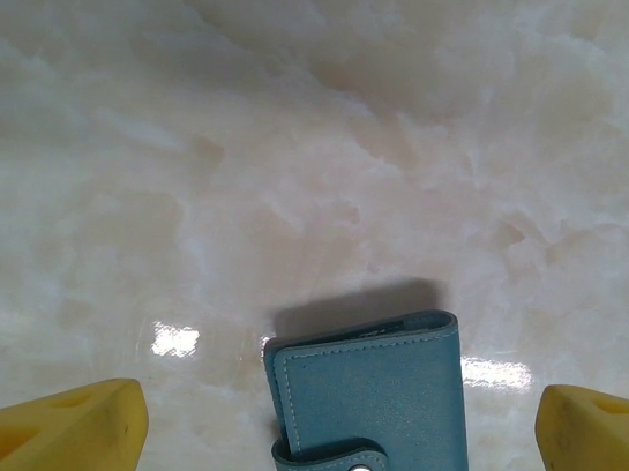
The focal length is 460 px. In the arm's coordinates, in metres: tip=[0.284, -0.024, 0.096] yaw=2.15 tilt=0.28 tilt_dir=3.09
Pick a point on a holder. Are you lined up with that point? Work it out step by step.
Holder: pixel (375, 409)
Going straight down, the gripper lands at: (304, 279)
Offset right in the image ≈ 0.026 m
Offset up in the image ≈ -0.047 m
Image right, in the arm's axes = (cos(yaw), sin(yaw)) = (cos(2.15), sin(2.15)) = (-0.547, 0.837)
Image up, in the arm's axes = (-sin(yaw), cos(yaw)) = (-0.837, -0.547)
Move = offset right × image right + offset up × image up = 0.026 × (-0.547, 0.837) + (-0.047) × (-0.837, -0.547) = (0.025, 0.047) m
Goal = tip + move = (0.284, -0.024) + (0.025, 0.047) = (0.309, 0.023) m
Length of the move = √(0.025² + 0.047²) = 0.053 m
Lined up (within 0.02 m)? 0.053 ≥ 0.02, so no
